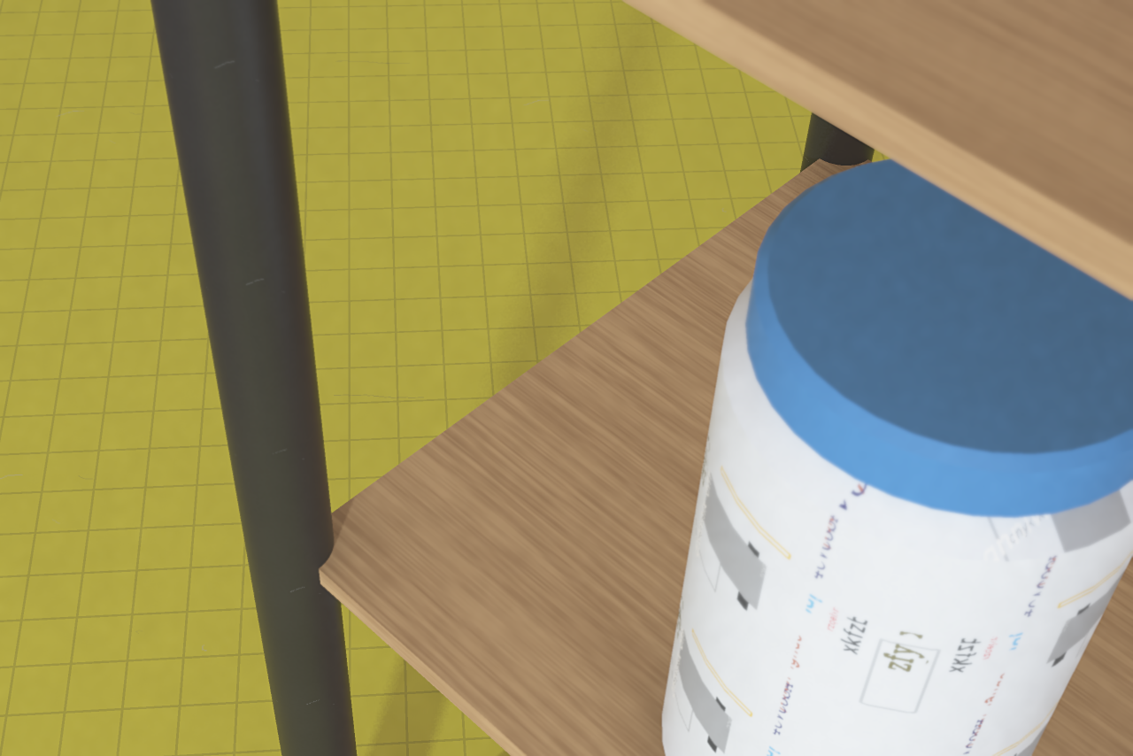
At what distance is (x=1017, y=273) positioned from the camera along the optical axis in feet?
0.88

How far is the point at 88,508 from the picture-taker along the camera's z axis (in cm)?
68.8

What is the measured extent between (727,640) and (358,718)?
1.142 ft

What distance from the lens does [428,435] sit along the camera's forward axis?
72.3 cm

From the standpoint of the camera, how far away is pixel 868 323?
260 mm

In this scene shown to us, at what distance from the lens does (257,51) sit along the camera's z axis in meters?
0.29

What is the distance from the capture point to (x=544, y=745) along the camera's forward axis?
0.37 m

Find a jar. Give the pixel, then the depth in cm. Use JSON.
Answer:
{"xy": [903, 485], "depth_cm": 25.1}

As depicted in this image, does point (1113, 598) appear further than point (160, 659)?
No

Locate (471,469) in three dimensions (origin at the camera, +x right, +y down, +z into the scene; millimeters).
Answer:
(-25, 24, 426)

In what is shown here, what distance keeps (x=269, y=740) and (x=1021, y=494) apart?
0.43m

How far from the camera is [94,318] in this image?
29.99 inches

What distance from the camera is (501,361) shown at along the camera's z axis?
75.4 cm

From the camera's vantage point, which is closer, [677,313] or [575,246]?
[677,313]

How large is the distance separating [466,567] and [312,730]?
0.09 m

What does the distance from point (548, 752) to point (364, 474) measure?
1.140 ft

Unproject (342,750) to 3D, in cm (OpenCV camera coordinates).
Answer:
(-6.4, 10.7, 47.0)

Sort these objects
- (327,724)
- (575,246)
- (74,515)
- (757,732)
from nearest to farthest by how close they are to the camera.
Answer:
(757,732), (327,724), (74,515), (575,246)
